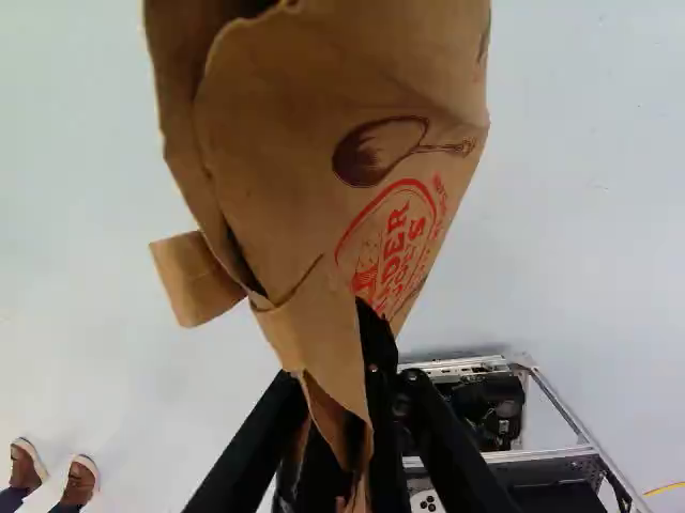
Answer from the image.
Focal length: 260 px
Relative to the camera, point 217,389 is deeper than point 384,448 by 30.3 inches.
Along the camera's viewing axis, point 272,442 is 3.9 inches out.
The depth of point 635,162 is 21.6 inches.
